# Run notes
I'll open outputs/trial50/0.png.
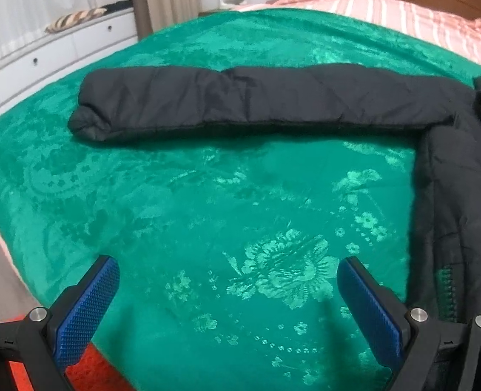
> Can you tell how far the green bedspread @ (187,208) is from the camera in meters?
~0.182 m
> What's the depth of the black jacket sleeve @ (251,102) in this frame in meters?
~0.239 m
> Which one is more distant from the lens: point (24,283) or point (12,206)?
point (12,206)
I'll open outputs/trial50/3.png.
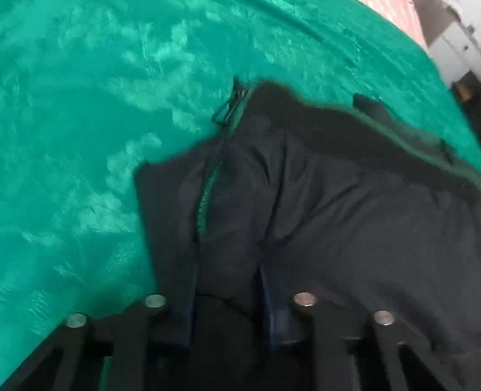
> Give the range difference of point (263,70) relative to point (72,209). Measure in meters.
~0.134 m
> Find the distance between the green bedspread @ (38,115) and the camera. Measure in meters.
~0.167 m
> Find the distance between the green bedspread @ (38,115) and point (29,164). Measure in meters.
~0.049 m
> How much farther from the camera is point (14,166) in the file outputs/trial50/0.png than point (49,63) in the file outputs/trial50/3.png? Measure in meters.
0.039 m
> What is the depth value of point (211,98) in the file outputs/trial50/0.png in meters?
~0.247 m
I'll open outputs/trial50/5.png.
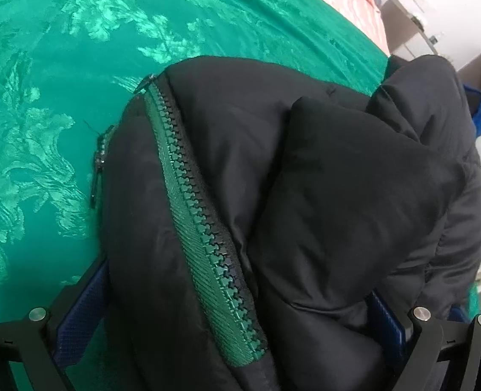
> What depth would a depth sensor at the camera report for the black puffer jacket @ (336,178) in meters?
~0.081 m
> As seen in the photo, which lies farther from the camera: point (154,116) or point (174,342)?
point (154,116)
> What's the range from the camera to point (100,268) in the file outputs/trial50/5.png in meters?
~0.090 m
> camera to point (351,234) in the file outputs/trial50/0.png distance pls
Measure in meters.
~0.162 m
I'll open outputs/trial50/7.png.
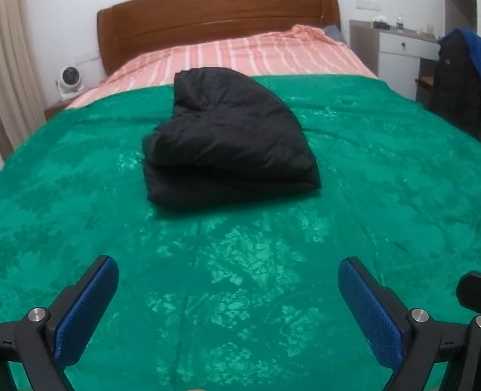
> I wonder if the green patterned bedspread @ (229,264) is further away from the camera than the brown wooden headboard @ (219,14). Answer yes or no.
no
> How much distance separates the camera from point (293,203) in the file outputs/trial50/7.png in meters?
~0.432 m
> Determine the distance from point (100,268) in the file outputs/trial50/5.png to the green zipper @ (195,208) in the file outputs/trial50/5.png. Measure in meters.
~0.046 m
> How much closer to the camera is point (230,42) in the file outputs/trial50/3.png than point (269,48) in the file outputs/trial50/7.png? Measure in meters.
1.208 m
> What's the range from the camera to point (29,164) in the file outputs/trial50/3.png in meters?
~0.151 m
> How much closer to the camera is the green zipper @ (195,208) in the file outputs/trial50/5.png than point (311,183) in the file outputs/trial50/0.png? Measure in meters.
0.105 m
